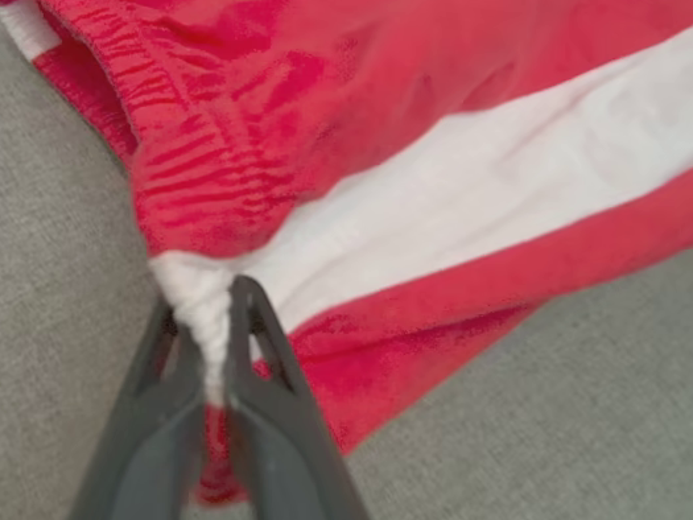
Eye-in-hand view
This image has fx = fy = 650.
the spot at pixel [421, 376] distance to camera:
17 cm.
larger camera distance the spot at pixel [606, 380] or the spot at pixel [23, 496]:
The spot at pixel [606, 380].
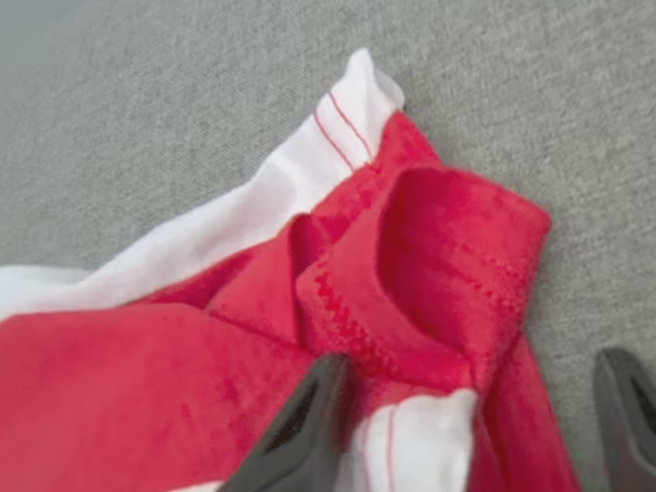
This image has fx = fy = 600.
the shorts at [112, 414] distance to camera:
12 cm.
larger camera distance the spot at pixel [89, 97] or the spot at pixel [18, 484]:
The spot at pixel [89, 97].
